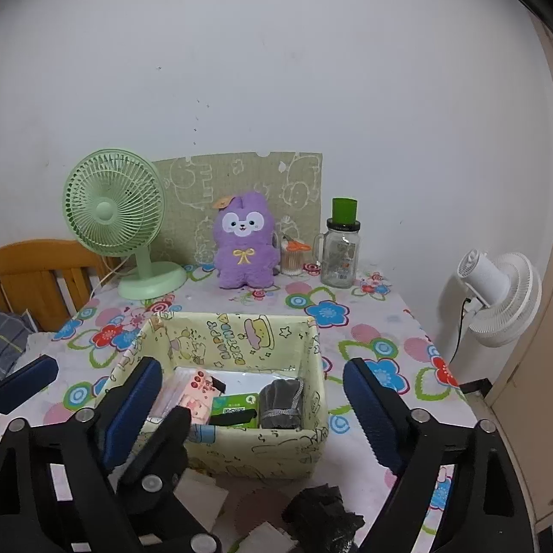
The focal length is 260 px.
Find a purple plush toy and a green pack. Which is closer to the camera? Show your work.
Purple plush toy: at (248, 257), depth ≈ 53.4 cm
Green pack: at (226, 403), depth ≈ 26.3 cm
Compare the depths: 26.3 < 53.4
Closer: green pack
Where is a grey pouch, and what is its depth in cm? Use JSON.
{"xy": [280, 397], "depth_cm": 24.2}
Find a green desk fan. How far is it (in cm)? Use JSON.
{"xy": [115, 204], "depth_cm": 39.9}
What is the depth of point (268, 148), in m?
0.546
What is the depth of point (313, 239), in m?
0.647
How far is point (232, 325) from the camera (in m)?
0.300
